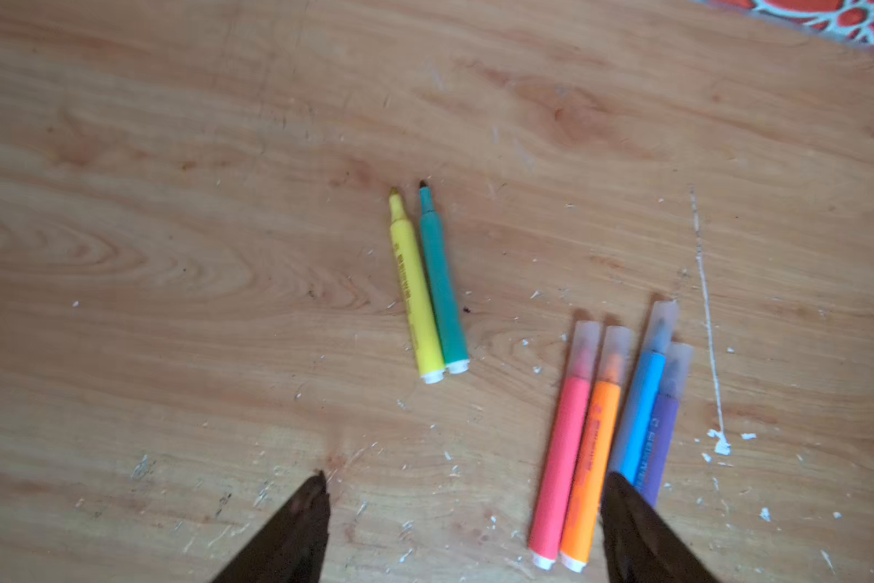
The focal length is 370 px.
Operator: To wedge a folded napkin into the gap between the pink pen near 560,457 and the yellow pen near 415,293, which side of the yellow pen near 415,293 should it go against, from the camera's view: right or left? Format: JSON
Robot: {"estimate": "right"}
Operator: Which direction would be a mistaken instruction for sliding from the pink pen near 560,457 over to the yellow pen near 415,293 in this image, left or right? Format: JSON
Robot: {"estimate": "right"}
